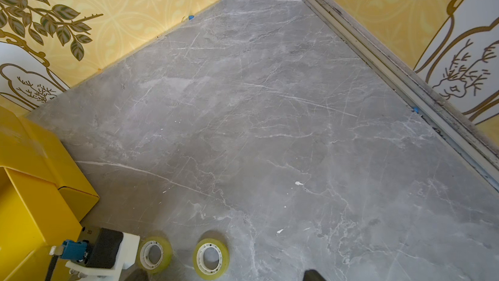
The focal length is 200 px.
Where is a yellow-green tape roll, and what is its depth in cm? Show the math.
Pixel: (208, 272)
Edges: (193, 259), (229, 259)
Span in the image = 229 - 193 = 36 px
Real span: about 4.8 cm
Depth = focal length * real span / span in the image = 200 * 4.8 / 36 = 26.7 cm
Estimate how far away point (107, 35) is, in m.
0.462
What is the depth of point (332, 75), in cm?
33.3
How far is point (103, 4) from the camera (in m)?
0.422
